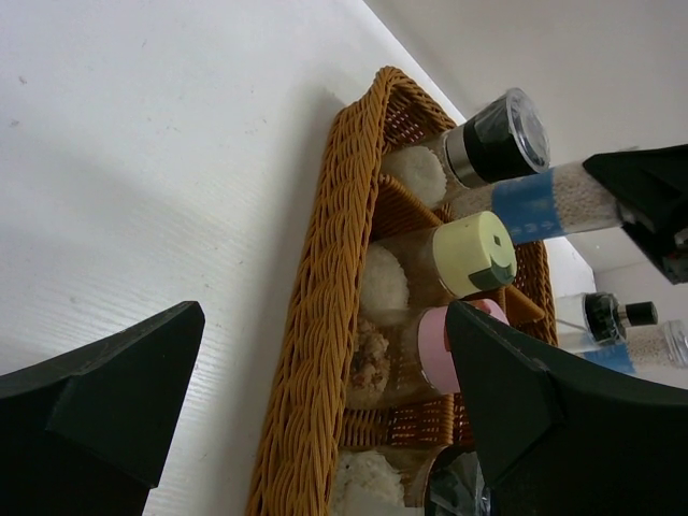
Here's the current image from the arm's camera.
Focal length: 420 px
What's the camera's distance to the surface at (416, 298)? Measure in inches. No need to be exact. 10 in
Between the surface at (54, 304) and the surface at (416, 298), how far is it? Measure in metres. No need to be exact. 0.19 m
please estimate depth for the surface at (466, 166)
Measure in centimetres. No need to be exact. 31 cm
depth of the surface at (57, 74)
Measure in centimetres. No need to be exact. 21 cm
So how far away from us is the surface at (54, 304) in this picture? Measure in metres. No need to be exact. 0.19 m
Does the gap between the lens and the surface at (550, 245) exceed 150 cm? no
